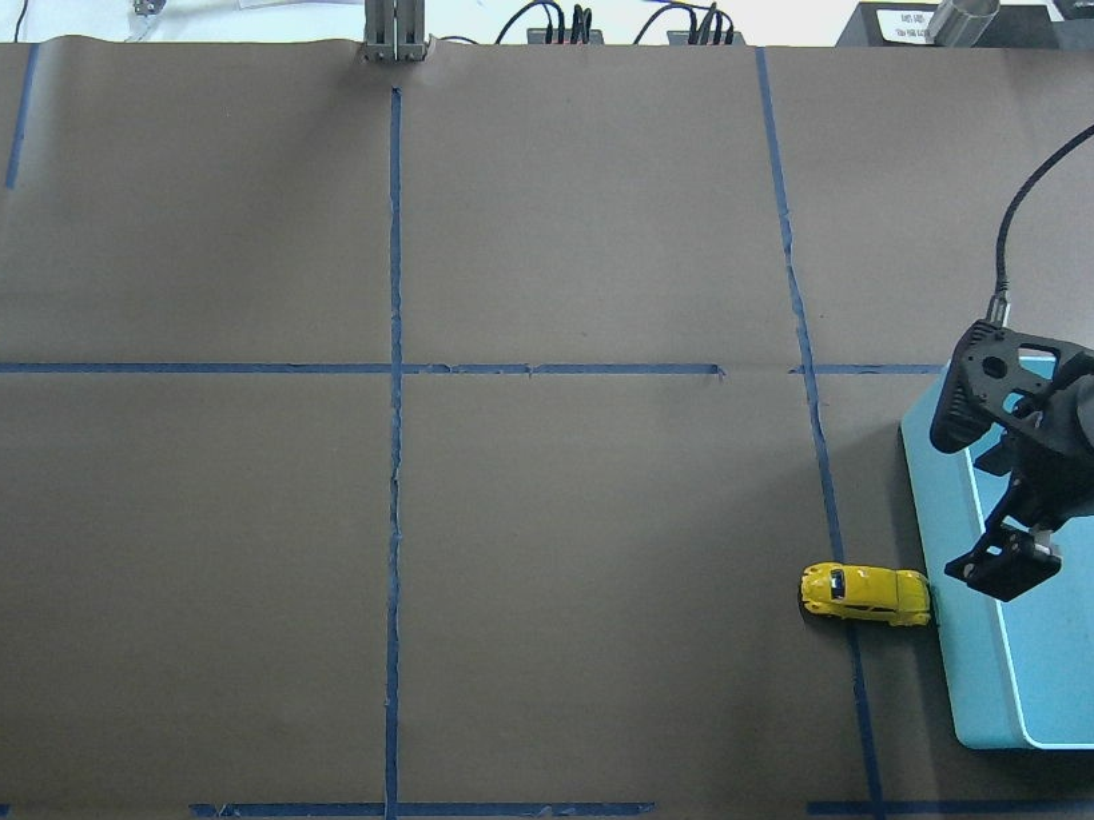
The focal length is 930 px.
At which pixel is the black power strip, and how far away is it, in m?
(720, 30), 1.128 m
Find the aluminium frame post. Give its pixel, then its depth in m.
(393, 30), 0.990 m
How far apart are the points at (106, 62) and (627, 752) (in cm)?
89.3
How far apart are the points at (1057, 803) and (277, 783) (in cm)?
63.6
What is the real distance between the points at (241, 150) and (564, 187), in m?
0.342
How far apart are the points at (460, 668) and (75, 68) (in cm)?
76.6
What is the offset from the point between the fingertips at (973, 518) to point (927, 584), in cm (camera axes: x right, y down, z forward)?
3.1, 6.1, 11.8
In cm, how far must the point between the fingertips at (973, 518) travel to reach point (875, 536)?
15.5
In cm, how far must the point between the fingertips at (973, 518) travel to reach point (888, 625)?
15.6
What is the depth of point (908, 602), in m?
0.794
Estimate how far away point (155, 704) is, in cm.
78.9
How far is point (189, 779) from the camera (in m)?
0.763
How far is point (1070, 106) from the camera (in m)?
1.020
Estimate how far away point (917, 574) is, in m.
0.805
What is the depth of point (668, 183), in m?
0.978
